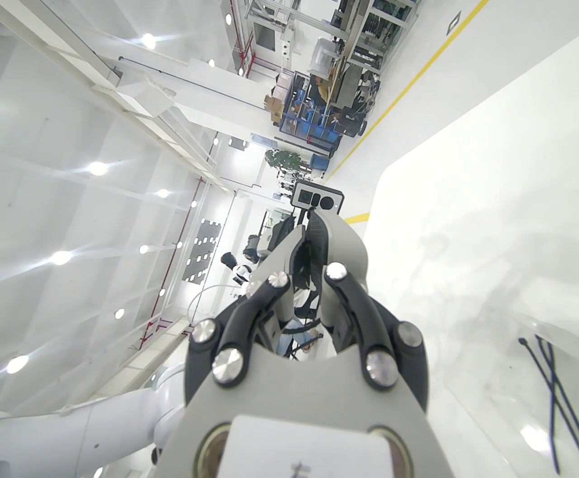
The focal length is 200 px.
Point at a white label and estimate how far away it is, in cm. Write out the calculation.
Position in the image: (262, 447)
Opposite edges: (225, 446), (388, 446)
Size in pixels = 388 - 225 = 163 px
Physical size ≈ 3.6 cm
Distance from the camera = focal length · physical size / size in pixels = 200 · 3.6 / 163 = 4.4 cm
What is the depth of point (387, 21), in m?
2.821
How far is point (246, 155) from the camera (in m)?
6.599
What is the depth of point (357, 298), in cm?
7.6
